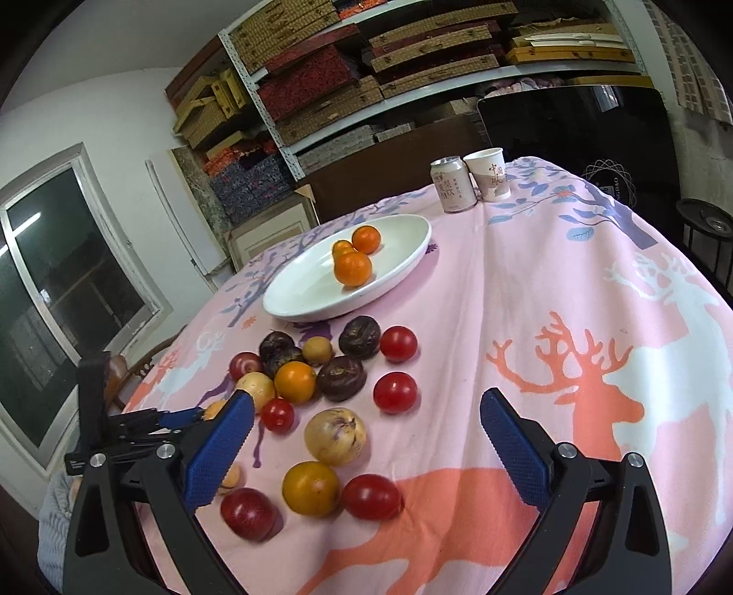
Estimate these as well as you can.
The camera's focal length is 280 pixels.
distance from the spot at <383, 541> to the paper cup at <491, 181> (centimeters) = 47.9
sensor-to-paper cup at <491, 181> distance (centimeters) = 39.4
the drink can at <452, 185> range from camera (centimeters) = 41.4
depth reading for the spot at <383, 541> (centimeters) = 11.5
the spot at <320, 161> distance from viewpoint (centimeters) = 123.0
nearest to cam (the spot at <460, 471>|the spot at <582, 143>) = spot at <460, 471>
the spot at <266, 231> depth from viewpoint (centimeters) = 140.6
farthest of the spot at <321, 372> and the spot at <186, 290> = spot at <186, 290>
